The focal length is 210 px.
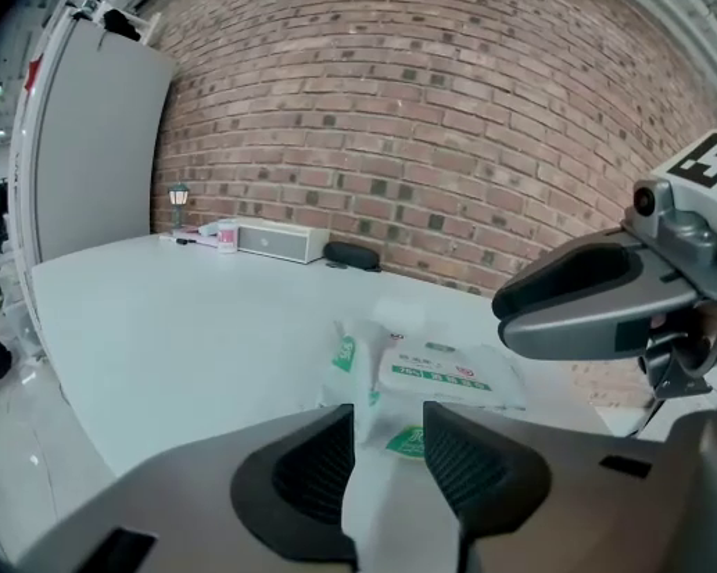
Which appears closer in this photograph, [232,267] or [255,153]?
[232,267]

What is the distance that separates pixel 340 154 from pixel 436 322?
52.1cm

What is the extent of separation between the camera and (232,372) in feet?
0.555

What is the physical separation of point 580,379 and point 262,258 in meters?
1.207

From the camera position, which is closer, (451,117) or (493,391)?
(493,391)

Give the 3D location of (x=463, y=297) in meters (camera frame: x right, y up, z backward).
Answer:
(0.271, -0.026, -0.497)

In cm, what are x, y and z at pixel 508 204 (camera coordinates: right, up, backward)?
(40.5, 23.9, -47.8)

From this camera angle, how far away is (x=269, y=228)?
0.516 metres

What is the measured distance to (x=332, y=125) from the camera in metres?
0.535

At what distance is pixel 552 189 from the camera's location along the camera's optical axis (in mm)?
426

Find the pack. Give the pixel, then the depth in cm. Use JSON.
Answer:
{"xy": [448, 376], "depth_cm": 14.0}

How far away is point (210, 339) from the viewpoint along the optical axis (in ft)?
0.670

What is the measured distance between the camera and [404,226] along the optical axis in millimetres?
568

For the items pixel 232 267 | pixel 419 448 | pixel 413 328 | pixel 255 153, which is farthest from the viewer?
pixel 255 153

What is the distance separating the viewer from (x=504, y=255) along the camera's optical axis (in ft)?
1.694

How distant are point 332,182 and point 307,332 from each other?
483mm

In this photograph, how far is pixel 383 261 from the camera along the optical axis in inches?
23.96

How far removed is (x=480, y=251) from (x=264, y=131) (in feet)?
2.502
